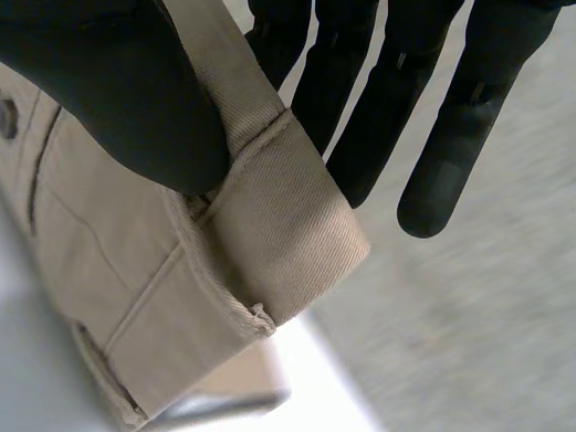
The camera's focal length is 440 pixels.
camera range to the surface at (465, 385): 0.552 metres
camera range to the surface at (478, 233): 0.539 metres
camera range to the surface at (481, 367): 0.546 metres
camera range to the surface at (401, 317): 0.570 metres
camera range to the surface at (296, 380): 0.448 metres
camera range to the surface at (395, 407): 0.577 metres
